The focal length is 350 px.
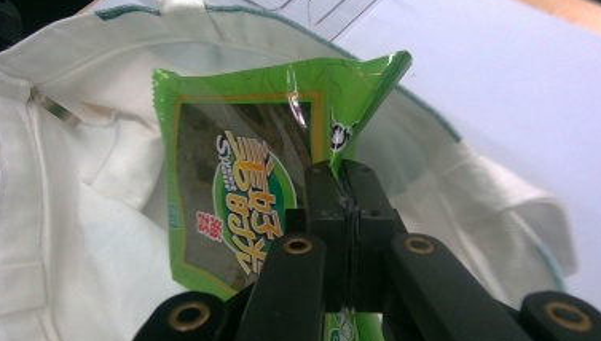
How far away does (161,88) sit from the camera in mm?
169

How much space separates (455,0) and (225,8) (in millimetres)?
266

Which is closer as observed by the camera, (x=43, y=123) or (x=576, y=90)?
(x=43, y=123)

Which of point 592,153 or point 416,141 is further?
point 592,153

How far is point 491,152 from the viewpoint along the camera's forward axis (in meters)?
0.264

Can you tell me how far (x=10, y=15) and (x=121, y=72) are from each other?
5.9 cm

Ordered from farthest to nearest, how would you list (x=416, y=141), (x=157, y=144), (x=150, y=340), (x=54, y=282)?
(x=157, y=144) → (x=54, y=282) → (x=416, y=141) → (x=150, y=340)

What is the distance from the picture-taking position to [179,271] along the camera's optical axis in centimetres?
18.5

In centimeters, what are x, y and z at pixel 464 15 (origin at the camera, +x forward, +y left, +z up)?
(32.7, -15.7, 14.9)

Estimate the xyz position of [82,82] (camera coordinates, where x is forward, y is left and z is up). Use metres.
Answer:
(0.227, 0.142, 0.058)

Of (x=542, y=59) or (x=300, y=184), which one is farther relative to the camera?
(x=542, y=59)

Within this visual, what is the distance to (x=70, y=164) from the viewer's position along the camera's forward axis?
0.234 meters

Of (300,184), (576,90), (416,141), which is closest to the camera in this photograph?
(300,184)

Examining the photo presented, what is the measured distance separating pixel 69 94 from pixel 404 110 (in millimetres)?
215

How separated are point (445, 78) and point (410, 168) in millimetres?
154

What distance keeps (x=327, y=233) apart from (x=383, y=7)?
1.085ft

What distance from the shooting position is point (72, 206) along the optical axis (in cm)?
22.2

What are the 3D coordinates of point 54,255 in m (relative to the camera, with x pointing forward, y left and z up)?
(0.206, 0.145, -0.051)

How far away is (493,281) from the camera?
142 mm

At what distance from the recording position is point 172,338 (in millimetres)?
52

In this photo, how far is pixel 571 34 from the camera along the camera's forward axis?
0.300 m

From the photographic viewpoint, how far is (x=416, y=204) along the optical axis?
0.190 meters

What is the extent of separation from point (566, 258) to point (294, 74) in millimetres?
124
